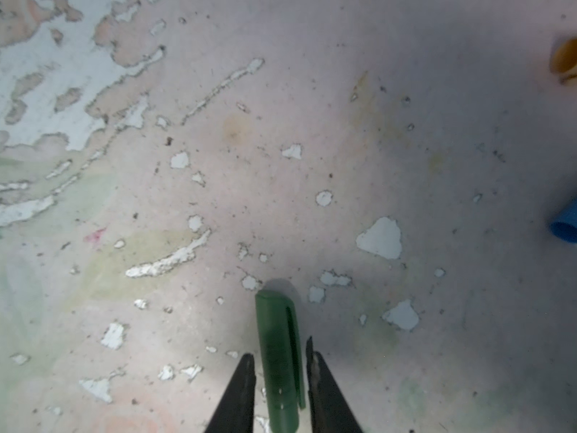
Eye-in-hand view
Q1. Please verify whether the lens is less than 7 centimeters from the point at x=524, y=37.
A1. No.

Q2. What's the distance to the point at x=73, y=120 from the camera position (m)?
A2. Approximately 0.10 meters.

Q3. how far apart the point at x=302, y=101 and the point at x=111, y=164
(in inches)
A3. Approximately 3 inches.

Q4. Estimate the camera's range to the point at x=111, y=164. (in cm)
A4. Approximately 10 centimeters.

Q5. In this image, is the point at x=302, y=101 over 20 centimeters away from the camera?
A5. No.

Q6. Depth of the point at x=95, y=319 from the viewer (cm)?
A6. Approximately 10 centimeters.

